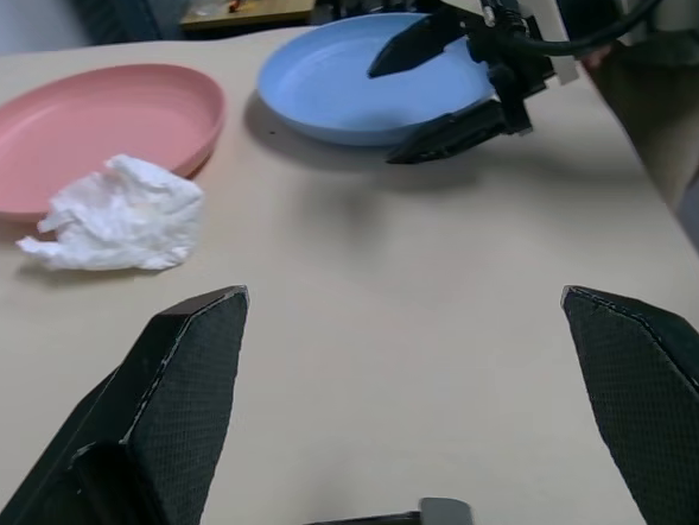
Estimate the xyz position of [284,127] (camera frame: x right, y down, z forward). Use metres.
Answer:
(-0.049, -0.102, 0.355)

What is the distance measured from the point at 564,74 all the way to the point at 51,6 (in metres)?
0.995

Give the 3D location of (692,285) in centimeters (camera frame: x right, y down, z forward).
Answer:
(16.9, 1.1, 22.4)

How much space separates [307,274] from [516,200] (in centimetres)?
13.0

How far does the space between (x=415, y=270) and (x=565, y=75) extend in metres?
0.125

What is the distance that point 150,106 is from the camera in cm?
39.0

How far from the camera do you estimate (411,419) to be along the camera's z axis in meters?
0.191

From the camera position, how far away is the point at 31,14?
0.828 m

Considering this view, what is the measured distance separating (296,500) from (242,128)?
274 millimetres

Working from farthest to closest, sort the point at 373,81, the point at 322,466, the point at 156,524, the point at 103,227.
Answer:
the point at 373,81 → the point at 103,227 → the point at 322,466 → the point at 156,524

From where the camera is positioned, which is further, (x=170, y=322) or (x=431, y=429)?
(x=431, y=429)

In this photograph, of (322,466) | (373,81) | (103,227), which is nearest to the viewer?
(322,466)

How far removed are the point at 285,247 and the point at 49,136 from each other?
241 mm

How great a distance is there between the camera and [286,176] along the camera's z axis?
315 mm

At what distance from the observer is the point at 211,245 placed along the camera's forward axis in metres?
0.279

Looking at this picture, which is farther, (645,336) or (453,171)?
(453,171)

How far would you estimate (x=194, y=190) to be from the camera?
26.7 centimetres

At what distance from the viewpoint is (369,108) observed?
35.1 cm

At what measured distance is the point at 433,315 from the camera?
0.225 metres

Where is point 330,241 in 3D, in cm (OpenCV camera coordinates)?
(-1.1, -1.2, 26.8)

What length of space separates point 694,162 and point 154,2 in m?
0.994

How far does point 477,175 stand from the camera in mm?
291

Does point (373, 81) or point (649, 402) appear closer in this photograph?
point (649, 402)
